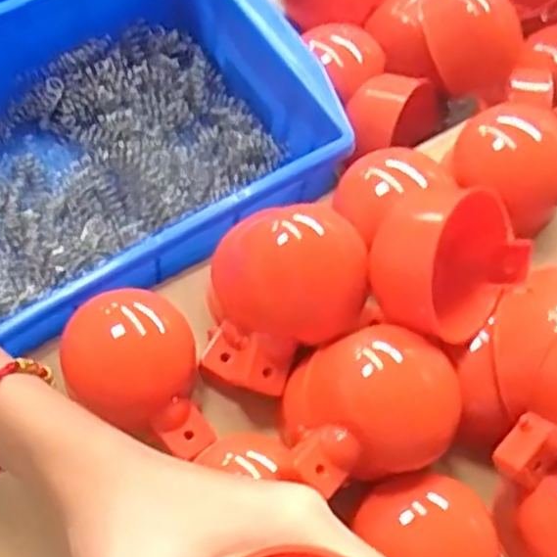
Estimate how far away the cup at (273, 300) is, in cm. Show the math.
Edges: (281, 206), (280, 395)
True span ≈ 8.6 cm
Span in pixels = √((281 − 280)² + (395 − 206)²) = 189 px
Focal length ≈ 740 px
Distance from the camera = focal length × true span ÷ span in pixels = 740 × 8.6 ÷ 189 = 33.7 cm
